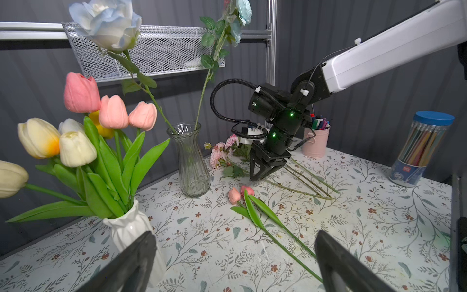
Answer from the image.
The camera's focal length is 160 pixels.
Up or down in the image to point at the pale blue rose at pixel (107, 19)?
up
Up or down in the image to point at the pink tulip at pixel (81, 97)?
up
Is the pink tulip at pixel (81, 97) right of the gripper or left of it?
left
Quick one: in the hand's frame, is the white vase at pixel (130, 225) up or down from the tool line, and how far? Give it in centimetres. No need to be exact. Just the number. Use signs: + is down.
14
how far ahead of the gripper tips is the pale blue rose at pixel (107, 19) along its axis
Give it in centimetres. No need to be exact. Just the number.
18
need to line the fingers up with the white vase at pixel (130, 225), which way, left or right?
left
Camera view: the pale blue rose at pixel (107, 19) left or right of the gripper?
left
